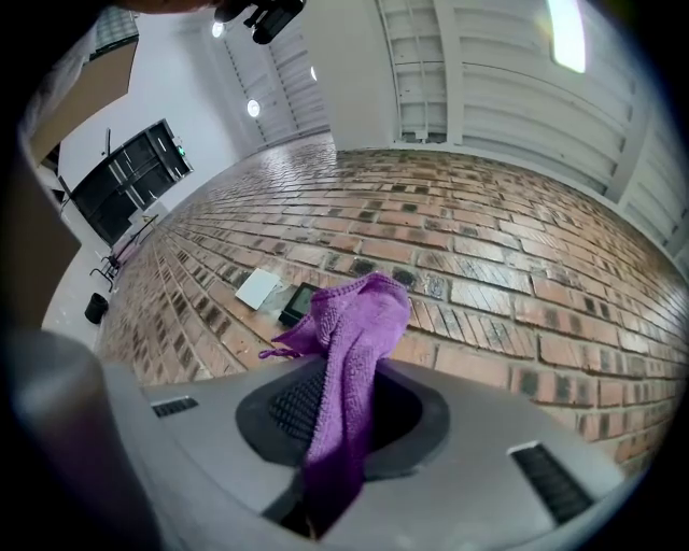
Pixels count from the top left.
What's the camera depth reading for the point at (324, 192)?
23.4 in.

How far from the camera would you say the point at (305, 158) is?
43.9 in.

For this image, determine the depth of the point at (350, 265).
13.3 in.

Guess how far the point at (373, 178) is from the lens.
23.4 in.

If I'm looking through this camera, how far away is the point at (429, 337)?
8.6 in.

Depth to the point at (451, 370), please.
7.1 in.

